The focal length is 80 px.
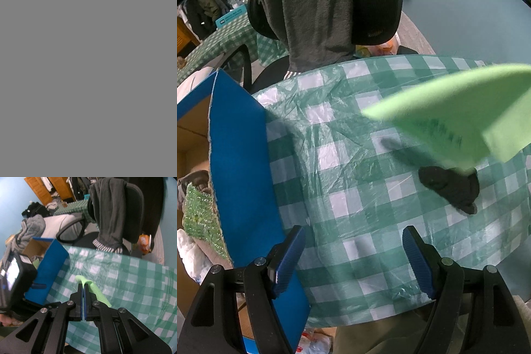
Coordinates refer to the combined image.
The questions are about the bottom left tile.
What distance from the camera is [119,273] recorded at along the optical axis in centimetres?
27.7

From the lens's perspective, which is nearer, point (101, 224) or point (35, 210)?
point (101, 224)

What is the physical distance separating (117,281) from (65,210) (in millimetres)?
1813

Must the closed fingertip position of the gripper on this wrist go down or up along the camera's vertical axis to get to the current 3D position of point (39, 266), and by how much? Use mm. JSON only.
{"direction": "up", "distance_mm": 31}

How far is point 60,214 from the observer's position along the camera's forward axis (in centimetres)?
153.8

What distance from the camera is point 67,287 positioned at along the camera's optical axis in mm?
309

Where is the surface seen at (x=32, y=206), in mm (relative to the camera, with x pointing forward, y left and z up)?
(1306, 1339, 1460)

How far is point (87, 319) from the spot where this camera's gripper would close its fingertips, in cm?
6.4

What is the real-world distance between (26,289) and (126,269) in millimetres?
288

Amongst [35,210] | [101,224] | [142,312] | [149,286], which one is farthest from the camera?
[35,210]

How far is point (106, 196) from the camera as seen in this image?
371mm

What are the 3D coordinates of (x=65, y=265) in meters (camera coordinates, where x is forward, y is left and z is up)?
(0.361, 0.103, 0.001)

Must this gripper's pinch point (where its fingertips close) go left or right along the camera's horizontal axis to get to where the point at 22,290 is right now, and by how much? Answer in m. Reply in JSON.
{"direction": "left", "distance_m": 0.087}

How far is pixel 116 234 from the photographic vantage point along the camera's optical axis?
1.682 feet

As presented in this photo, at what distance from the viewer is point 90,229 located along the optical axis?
4.809ft

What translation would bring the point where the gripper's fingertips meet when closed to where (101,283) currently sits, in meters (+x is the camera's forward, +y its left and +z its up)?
(0.152, -0.054, -0.024)

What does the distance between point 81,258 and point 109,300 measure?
20.0 centimetres

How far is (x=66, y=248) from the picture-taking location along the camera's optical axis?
401 millimetres

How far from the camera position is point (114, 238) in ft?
1.79

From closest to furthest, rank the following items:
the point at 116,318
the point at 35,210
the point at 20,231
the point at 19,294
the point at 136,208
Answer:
the point at 116,318 < the point at 19,294 < the point at 136,208 < the point at 20,231 < the point at 35,210

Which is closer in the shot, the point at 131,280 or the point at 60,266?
the point at 131,280

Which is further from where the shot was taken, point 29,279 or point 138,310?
point 138,310

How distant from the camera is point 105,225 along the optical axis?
54.7cm

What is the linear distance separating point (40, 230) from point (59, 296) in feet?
3.71

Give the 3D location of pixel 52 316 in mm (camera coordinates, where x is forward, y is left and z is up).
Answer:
(65, 34, -50)

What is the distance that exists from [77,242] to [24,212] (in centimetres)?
197.0

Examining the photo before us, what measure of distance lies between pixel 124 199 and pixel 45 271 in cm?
52.0
